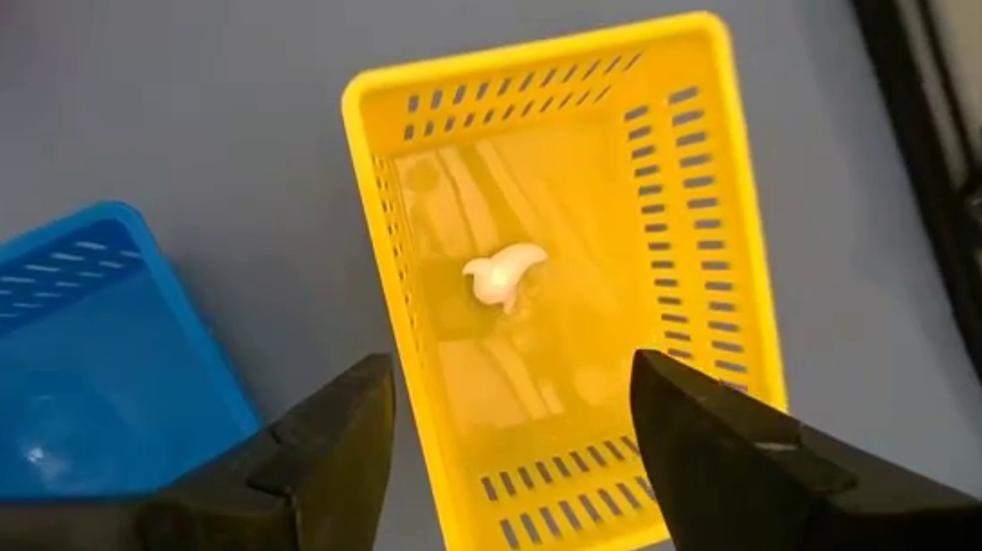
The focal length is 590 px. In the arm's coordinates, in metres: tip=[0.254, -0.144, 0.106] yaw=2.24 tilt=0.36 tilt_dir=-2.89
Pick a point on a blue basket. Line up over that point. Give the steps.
Blue basket: pixel (45, 355)
Where the gripper would land: (440, 330)
Offset right in the picture ≈ -0.134 m
Offset up in the picture ≈ -0.008 m
Picture right, in the arm's axes = (cos(yaw), sin(yaw)) = (cos(2.24), sin(2.24)) = (-0.620, 0.784)
Picture up, in the arm's axes = (-sin(yaw), cos(yaw)) = (-0.784, -0.620)
Move = offset right * picture right + offset up * picture up = -0.134 * (-0.620, 0.784) + (-0.008) * (-0.784, -0.620) = (0.089, -0.100) m
New position = tip + move = (0.254, -0.144) + (0.089, -0.100) = (0.343, -0.244) m
Distance to move = sqrt(0.089^2 + (-0.100)^2) = 0.134 m
Lined up already (within 0.02 m)? 0.134 >= 0.02, so no
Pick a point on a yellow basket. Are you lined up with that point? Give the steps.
Yellow basket: pixel (676, 240)
Where the gripper would land: (440, 330)
Offset right in the picture ≈ 0.081 m
Offset up in the picture ≈ 0.033 m
Picture right, in the arm's axes = (cos(yaw), sin(yaw)) = (cos(2.24), sin(2.24)) = (-0.620, 0.784)
Picture up, in the arm's axes = (-sin(yaw), cos(yaw)) = (-0.784, -0.620)
Move = offset right * picture right + offset up * picture up = 0.081 * (-0.620, 0.784) + 0.033 * (-0.784, -0.620) = (-0.076, 0.043) m
New position = tip + move = (0.254, -0.144) + (-0.076, 0.043) = (0.178, -0.101) m
Distance to move = sqrt((-0.076)^2 + 0.043^2) = 0.087 m
Lined up (within 0.02 m)? 0.087 >= 0.02, so no
